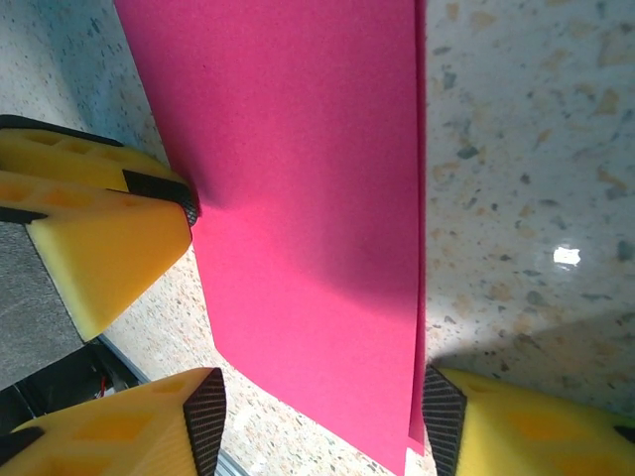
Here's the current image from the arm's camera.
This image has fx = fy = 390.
In terms of distance to the camera, between point [214, 435] and point [175, 93] the larger belongs to point [175, 93].
The estimated depth of the paper located at [299, 178] from the camera is 4 inches.
The estimated depth of point [344, 22] from the camera is 3 inches.
